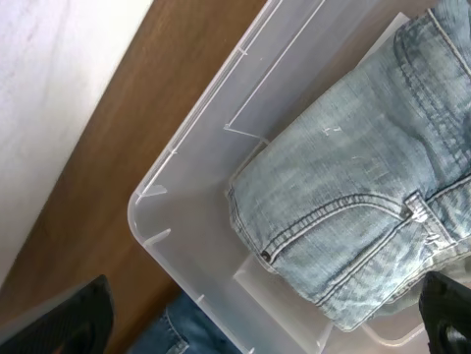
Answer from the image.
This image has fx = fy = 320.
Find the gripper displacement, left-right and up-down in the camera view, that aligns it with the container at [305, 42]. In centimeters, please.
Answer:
right 3.3 / up 5.6
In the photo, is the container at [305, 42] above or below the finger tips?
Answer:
above
